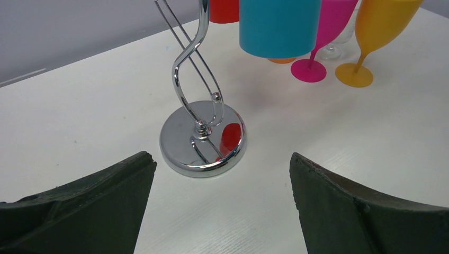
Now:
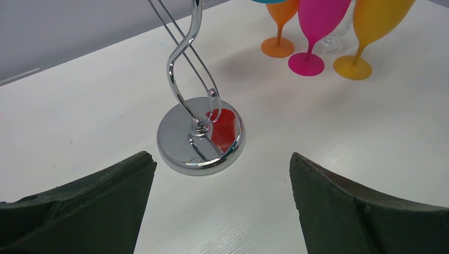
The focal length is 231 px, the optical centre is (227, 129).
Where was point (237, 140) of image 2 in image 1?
[239, 144]
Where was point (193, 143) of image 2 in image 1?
[195, 145]
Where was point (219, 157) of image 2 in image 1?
[221, 160]
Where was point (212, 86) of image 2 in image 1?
[216, 90]
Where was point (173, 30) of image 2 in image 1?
[179, 34]
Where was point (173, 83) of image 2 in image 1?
[177, 86]
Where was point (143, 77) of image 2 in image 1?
[147, 80]
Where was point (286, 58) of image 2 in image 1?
[289, 64]
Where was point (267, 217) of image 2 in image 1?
[267, 221]
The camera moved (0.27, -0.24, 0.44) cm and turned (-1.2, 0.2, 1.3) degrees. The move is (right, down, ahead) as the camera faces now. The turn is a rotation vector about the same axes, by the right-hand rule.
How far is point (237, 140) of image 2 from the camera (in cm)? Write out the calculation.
Match in image 1: (239, 144)
Lens distortion: small
Corrected for the turn = (239, 144) rotated by (1.2, -0.2, -1.3) degrees = (238, 139)
Shift in x = 238 - 237 = 1 px, too small to triangulate
Depth ≈ 36.4 cm
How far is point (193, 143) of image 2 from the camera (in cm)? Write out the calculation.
Match in image 1: (195, 145)
Lens distortion: small
Corrected for the turn = (195, 145) rotated by (1.2, -0.2, -1.3) degrees = (195, 141)
Shift in x = 195 - 193 = 2 px, too small to triangulate
Depth ≈ 36.3 cm
